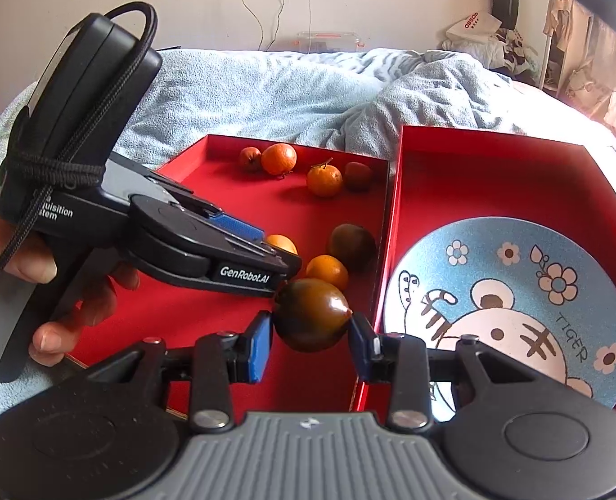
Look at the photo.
(1) What's the spatial distance between the dark tomato at x=312, y=314 and the surface at x=368, y=273? A rough figure will do.
Solution: 13 centimeters or so.
(2) If I'm looking through this camera, how far away is the dark tomato at x=312, y=314? A rough figure will do.
Solution: Estimated at 13 centimeters.
(3) Which is at a greater distance from the camera, the surface at x=312, y=435 or the surface at x=23, y=306?
Solution: Farther: the surface at x=23, y=306
(4) Which one is more distant from the lens: the surface at x=113, y=123 or the surface at x=543, y=46?
Solution: The surface at x=543, y=46 is the farther one.
(5) ok so the surface at x=390, y=61 and the surface at x=247, y=355, which one is further away from the camera in this shot
Solution: The surface at x=390, y=61 is deeper.
(6) Looking at this photo, what's the depth of the surface at x=368, y=273? A rough figure will do.
Solution: The surface at x=368, y=273 sits about 26 centimeters away.
(7) Give me the direct distance from the surface at x=113, y=123 to the surface at x=543, y=46. A rough figure will do.
Solution: It comes to 235 centimeters.
